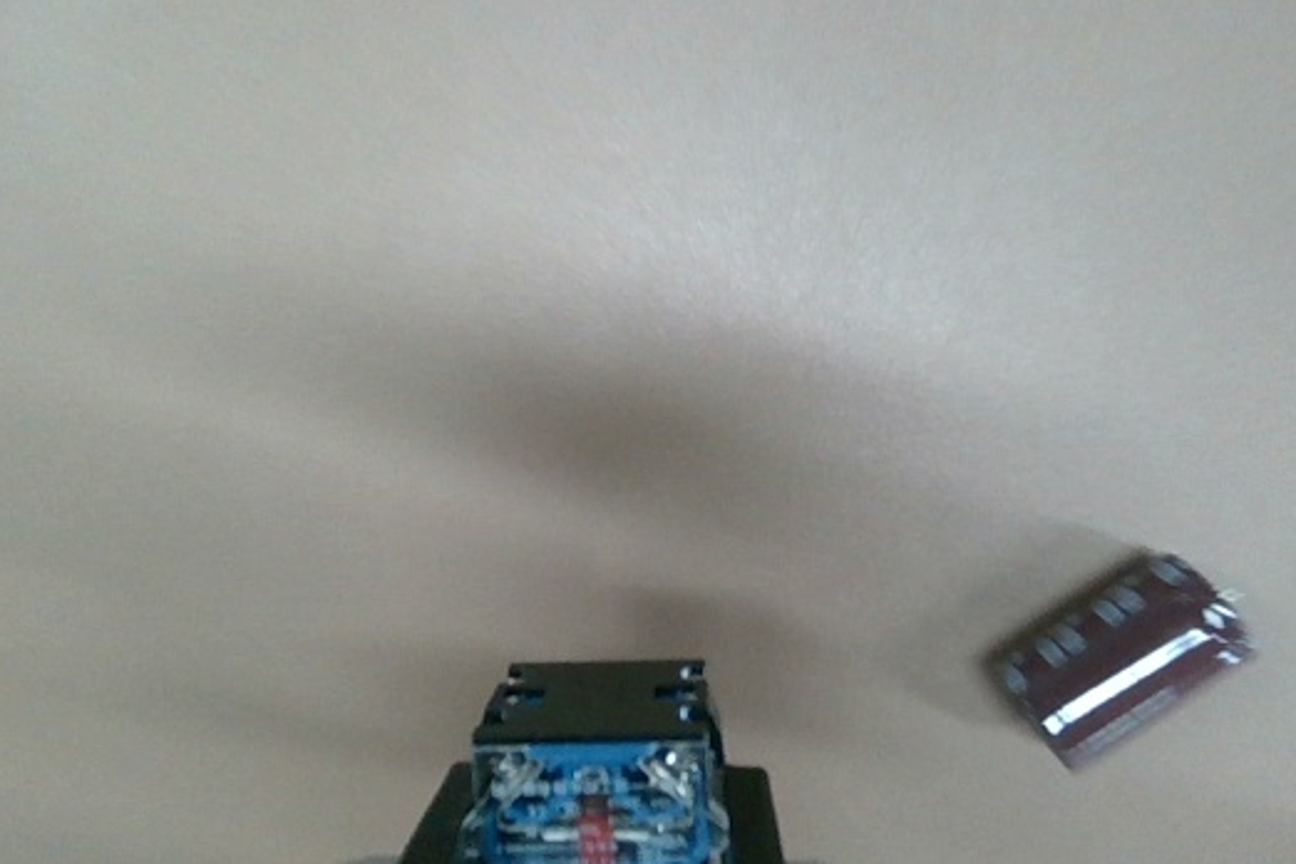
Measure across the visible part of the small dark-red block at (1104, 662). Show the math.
True size ≈ 5.4 cm
Edge pixels: (1021, 717), (1218, 588)
Size in pixels = sqrt((1218 - 1021)^2 + (717 - 588)^2) = 235 px
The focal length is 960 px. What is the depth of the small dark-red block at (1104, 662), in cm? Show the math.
Depth = focal length * true size / size in pixels = 960 * 5.4 / 235 = 22.1 cm
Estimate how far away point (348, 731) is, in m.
0.26
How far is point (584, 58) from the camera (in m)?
0.23
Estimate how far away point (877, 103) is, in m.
0.23
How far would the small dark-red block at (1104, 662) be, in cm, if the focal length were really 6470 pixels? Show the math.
Depth = focal length * true size / size in pixels = 6470 * 5.4 / 235 = 148.7 cm
